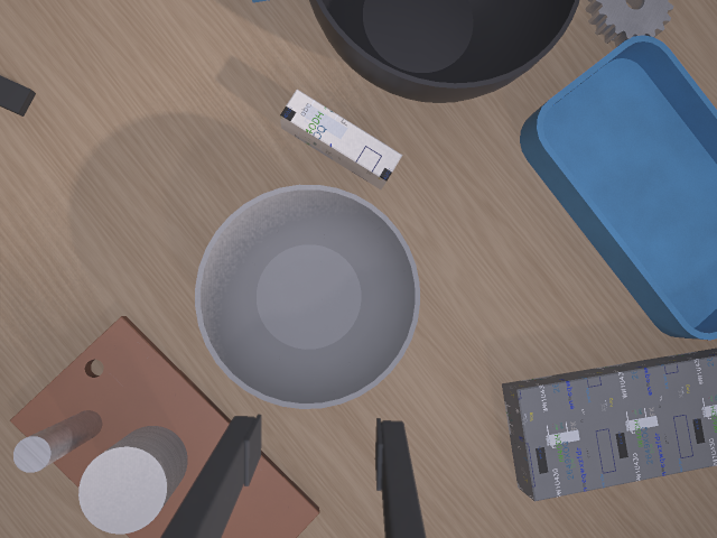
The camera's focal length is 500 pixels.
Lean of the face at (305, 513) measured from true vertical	90°
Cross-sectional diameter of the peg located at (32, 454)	0.017 m
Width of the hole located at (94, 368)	0.011 m
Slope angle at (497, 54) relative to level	46°
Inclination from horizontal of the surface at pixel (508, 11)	45°
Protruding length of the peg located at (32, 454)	0.063 m
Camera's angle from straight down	8°
